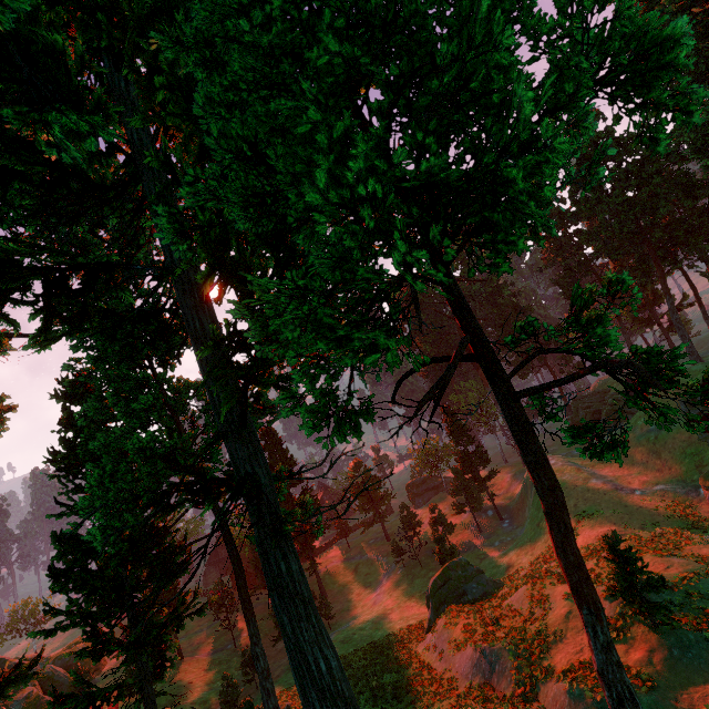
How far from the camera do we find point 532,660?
15.2 meters

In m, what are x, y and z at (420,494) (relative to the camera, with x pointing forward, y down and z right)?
(65.06, 25.72, 12.10)

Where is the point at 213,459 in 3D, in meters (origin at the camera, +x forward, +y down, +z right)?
(15.43, 4.56, -6.15)

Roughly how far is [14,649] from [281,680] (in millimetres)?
88060

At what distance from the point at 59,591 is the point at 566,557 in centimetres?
2476

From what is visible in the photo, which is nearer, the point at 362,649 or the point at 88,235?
the point at 88,235

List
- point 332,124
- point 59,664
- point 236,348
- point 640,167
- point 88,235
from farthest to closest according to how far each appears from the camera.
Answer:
1. point 59,664
2. point 640,167
3. point 88,235
4. point 236,348
5. point 332,124

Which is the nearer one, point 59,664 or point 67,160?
point 67,160

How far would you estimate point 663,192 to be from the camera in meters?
34.9

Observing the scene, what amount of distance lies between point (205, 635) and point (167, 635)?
39.7 meters

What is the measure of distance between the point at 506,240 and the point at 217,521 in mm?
13310

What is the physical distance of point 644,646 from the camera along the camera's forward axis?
13047 mm

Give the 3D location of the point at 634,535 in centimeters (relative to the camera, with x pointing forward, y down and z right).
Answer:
(2212, 1130, 1746)

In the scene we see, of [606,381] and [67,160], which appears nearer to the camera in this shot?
[67,160]

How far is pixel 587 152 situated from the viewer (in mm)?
38719

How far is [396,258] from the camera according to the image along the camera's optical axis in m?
3.52

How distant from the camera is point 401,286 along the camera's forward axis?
16.9 feet

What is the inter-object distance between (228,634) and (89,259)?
52.2 metres

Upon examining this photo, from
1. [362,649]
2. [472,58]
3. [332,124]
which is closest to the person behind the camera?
[472,58]

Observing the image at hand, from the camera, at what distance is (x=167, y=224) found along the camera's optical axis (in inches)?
265

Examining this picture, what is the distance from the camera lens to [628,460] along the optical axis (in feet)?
118

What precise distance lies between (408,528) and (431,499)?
617 inches

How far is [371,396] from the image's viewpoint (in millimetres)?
6402
